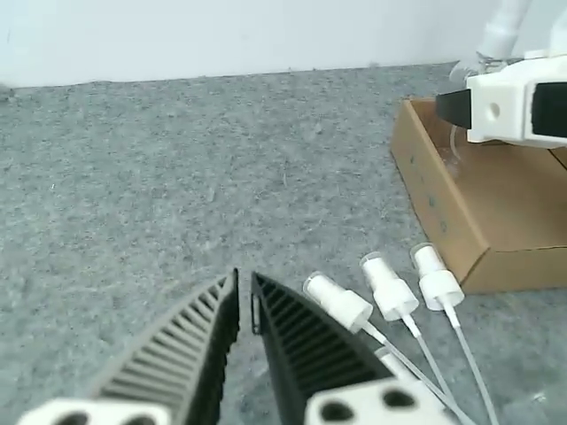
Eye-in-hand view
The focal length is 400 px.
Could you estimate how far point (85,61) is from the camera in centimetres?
45.7 cm
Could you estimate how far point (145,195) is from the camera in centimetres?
33.6 cm
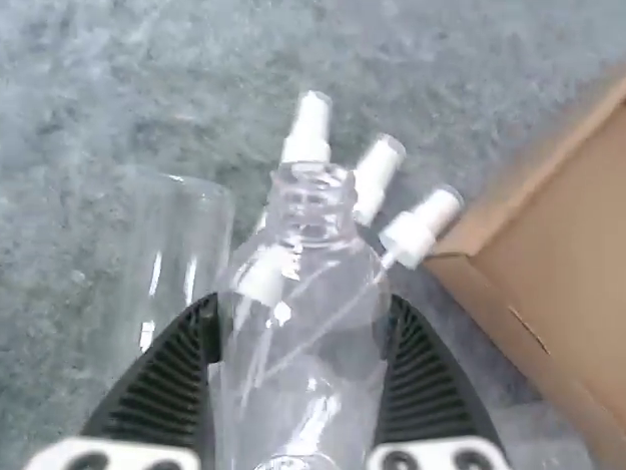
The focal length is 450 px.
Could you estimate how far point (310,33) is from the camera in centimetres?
24.1 cm
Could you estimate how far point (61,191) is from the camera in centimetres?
21.9 cm
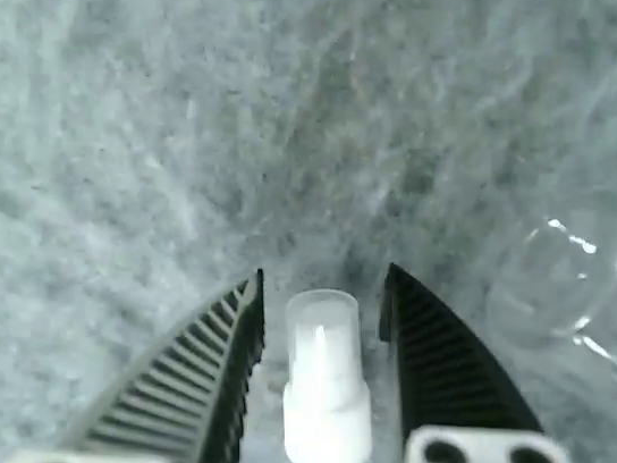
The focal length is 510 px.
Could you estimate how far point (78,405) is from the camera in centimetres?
14.5 cm
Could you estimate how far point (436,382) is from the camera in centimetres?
9.2 cm
